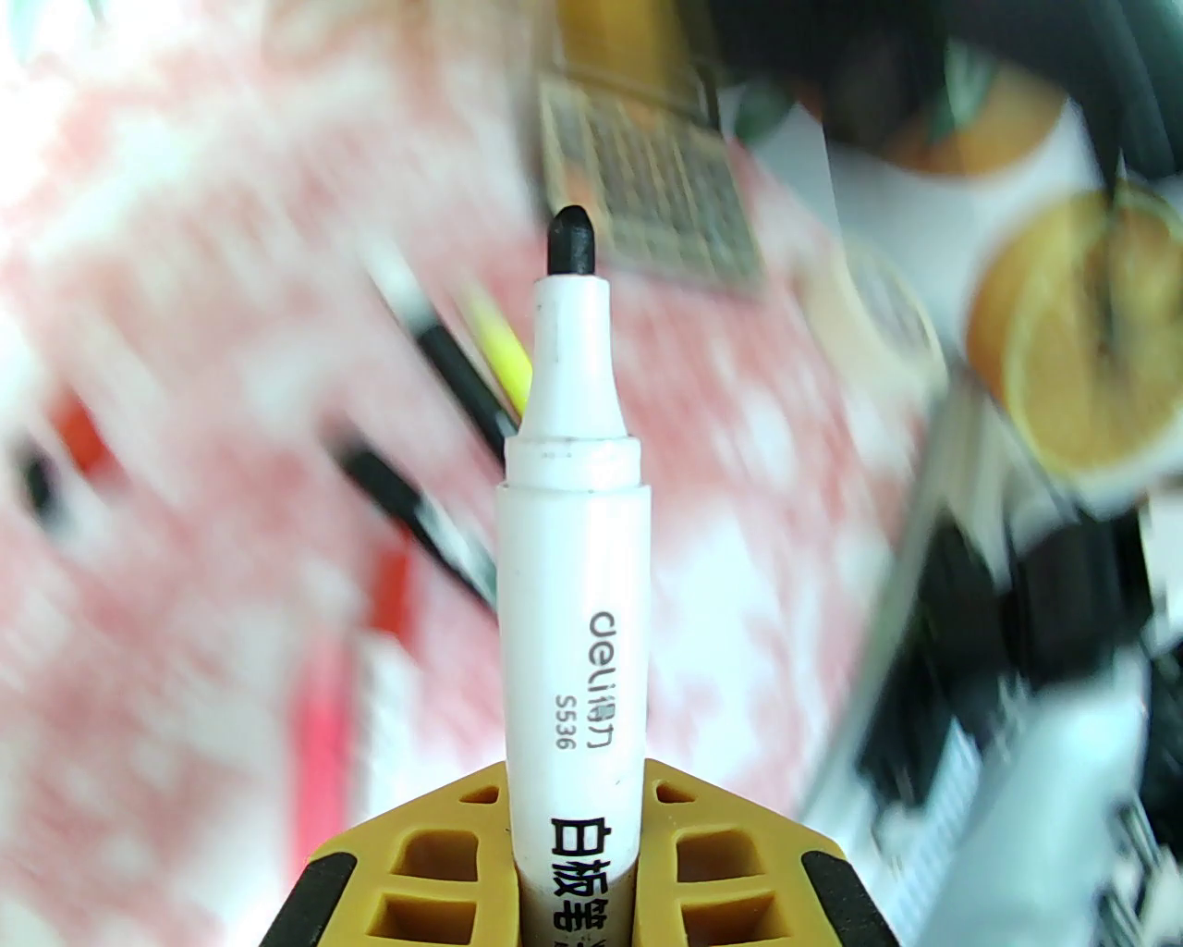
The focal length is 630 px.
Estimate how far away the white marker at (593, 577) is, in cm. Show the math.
Actual span ≈ 1.3 cm
Edges: (499, 577), (649, 577)
Apparent span = 649 − 499 = 150 px
Depth = focal length × actual span / apparent span = 630 × 1.3 / 150 = 5.5 cm
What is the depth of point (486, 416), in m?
0.241
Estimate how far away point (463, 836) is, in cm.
6.8
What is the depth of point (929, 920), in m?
0.240
